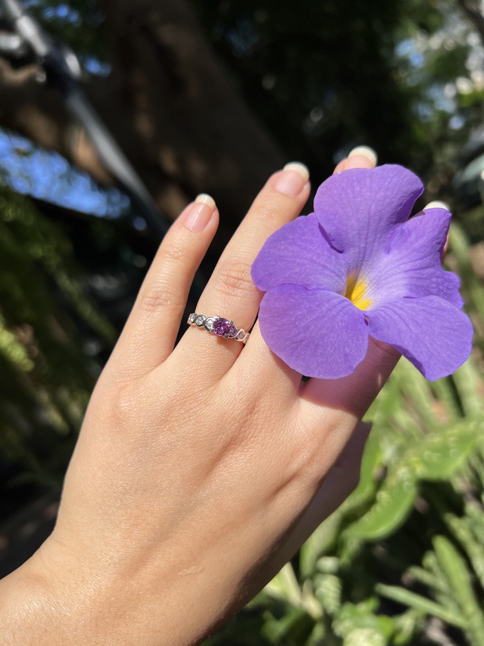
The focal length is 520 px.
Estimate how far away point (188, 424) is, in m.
0.162
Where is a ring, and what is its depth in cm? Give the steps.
Pixel: (219, 327)
Edges: (188, 316), (248, 336)
Span in pixels = √((248 - 188)² + (336 - 316)²) = 63 px
Physical span ≈ 2.0 cm
Distance from the camera = focal length · physical span / span in pixels = 520 · 2.0 / 63 = 16.5 cm
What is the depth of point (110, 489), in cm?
16.1
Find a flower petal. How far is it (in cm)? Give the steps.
Pixel: (314, 331)
Edges: (261, 302), (363, 356)
Span in pixels = √((363 - 261)² + (356 - 302)²) = 115 px
Physical span ≈ 3.3 cm
Distance from the camera = focal length · physical span / span in pixels = 520 · 3.3 / 115 = 14.9 cm
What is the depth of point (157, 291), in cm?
17.5
